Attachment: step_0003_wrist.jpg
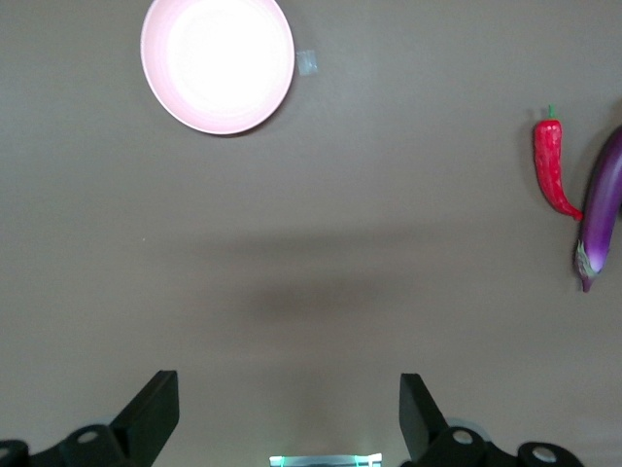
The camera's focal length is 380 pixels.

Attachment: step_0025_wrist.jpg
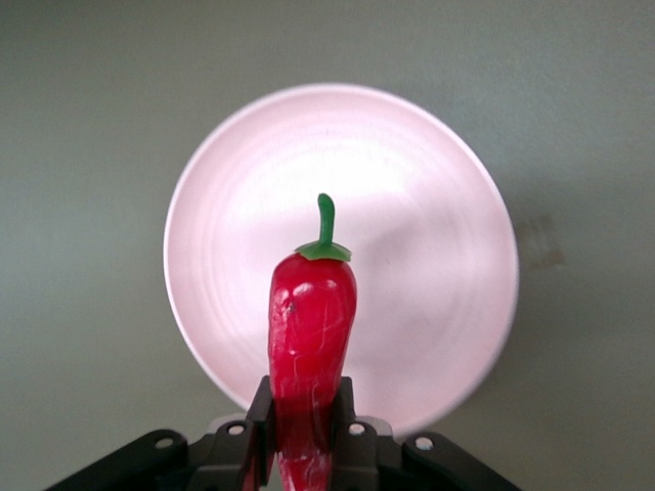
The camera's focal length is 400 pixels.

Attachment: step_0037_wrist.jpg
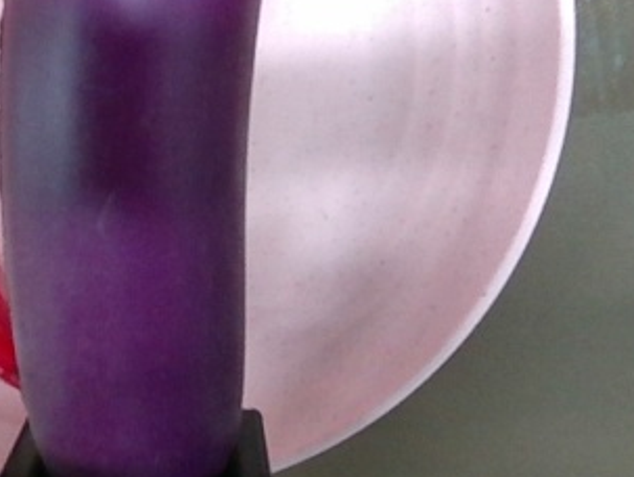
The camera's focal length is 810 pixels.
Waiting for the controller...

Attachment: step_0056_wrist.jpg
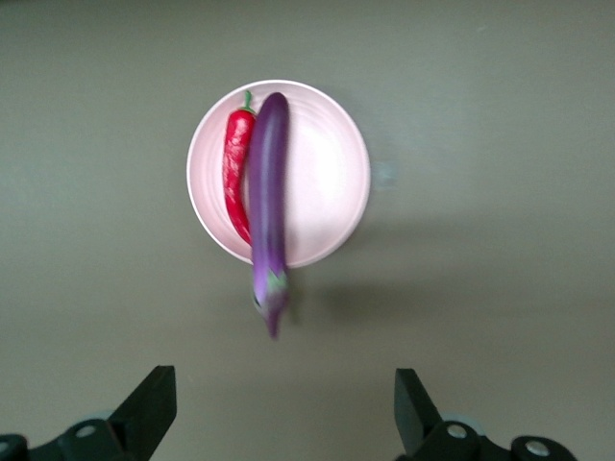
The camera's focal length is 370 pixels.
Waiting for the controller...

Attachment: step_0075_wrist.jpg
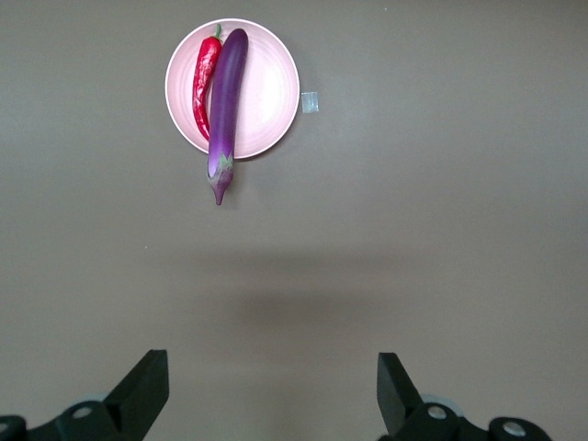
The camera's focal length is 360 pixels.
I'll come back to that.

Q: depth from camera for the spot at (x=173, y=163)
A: About 0.556 m.
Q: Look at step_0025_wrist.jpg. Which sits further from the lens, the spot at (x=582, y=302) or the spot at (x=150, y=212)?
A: The spot at (x=150, y=212).
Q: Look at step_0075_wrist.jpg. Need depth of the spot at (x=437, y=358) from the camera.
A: About 0.585 m.
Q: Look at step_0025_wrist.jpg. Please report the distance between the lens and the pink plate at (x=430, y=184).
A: About 0.214 m.
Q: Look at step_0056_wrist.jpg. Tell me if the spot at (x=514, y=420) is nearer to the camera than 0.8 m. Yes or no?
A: Yes.
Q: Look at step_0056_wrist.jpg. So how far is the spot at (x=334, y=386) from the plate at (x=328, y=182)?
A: About 0.240 m.
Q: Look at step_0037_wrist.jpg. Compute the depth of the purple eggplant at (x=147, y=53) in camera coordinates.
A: About 0.086 m.
